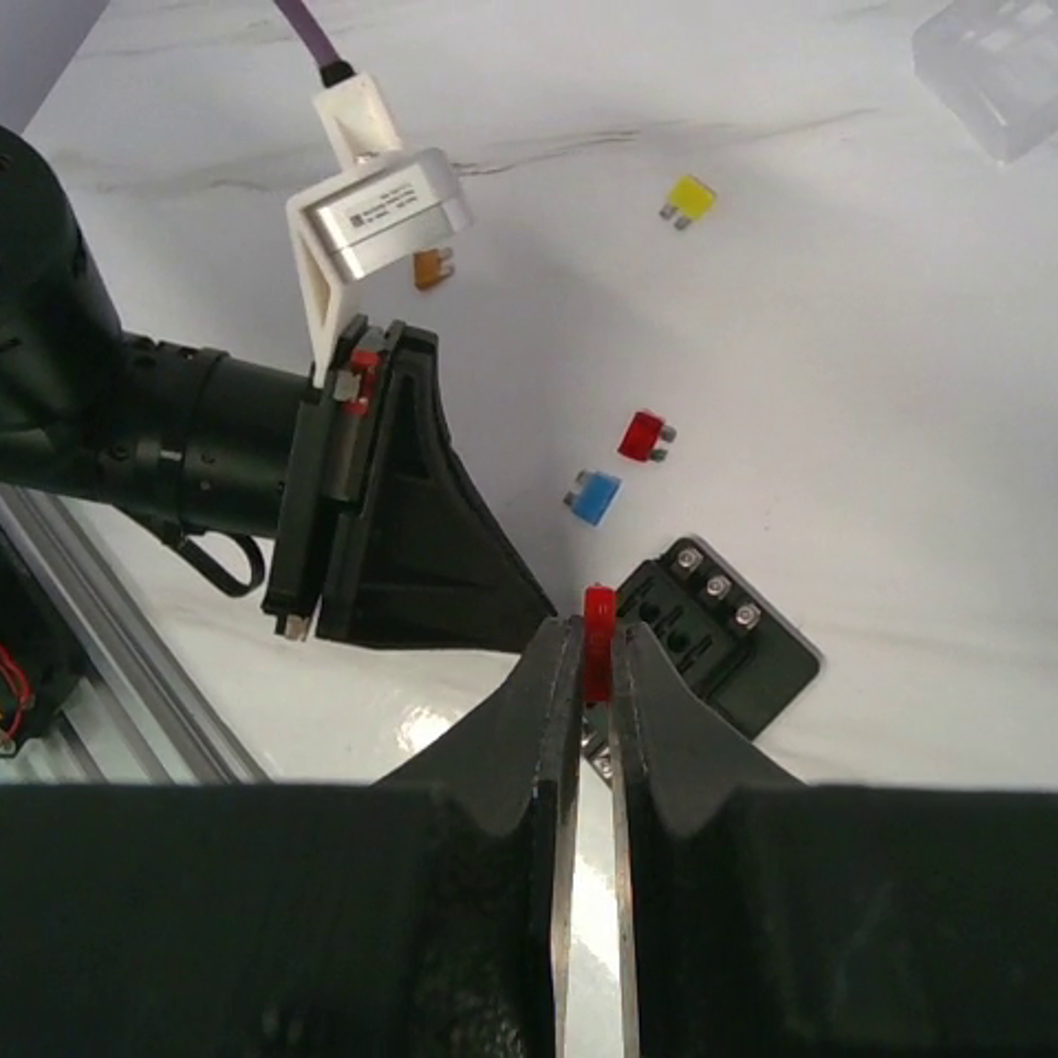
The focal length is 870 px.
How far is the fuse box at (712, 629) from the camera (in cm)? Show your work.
True span ≈ 7.0 cm
Edges: (643, 564), (789, 701)
Span in the image = √((789 − 643)² + (701 − 564)²) = 200 px
Depth = focal length × true span ÷ span in the image = 870 × 7.0 ÷ 200 = 30.4 cm
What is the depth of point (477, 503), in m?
0.315
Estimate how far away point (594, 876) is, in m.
0.113
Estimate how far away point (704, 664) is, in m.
0.292
